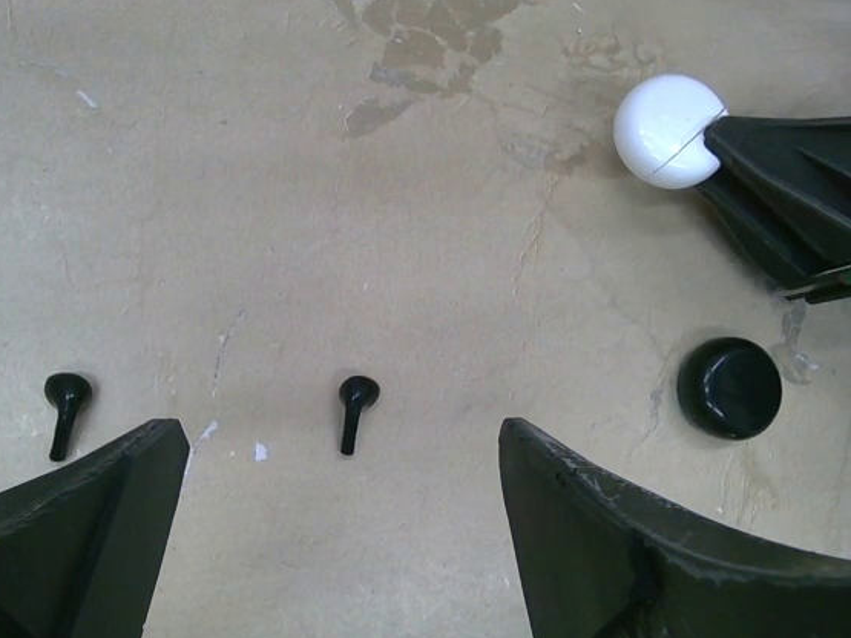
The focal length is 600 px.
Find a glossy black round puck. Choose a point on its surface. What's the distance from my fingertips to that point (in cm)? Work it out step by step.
Where the fingertips would meet: pixel (336, 432), depth ≈ 14.8 cm
Glossy black round puck: pixel (727, 376), depth ≈ 27.4 cm
Ahead = object depth - fingertip depth = 27.4 - 14.8 = 12.6 cm
Right of the fingertips ≈ 17.4 cm
Down from the fingertips ≈ -0.4 cm
Total distance = sqrt(ahead^2 + right^2 + down^2) = sqrt(12.6^2 + 17.4^2 + (-0.4)^2) = 21.5 cm
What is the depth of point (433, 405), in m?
0.259
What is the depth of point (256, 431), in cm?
24.1
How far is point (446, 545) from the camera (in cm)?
25.5
